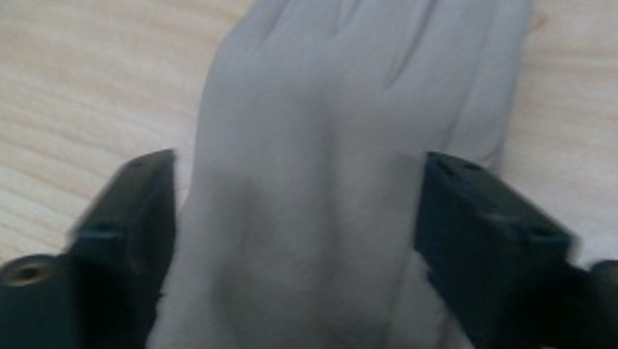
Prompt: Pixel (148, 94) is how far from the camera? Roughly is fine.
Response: 0.17 m

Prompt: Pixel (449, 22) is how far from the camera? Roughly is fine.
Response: 0.11 m

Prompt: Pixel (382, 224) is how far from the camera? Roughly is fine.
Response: 0.10 m

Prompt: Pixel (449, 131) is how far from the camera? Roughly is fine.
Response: 0.11 m

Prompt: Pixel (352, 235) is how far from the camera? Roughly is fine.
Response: 0.10 m

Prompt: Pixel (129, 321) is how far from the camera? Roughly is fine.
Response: 0.06 m

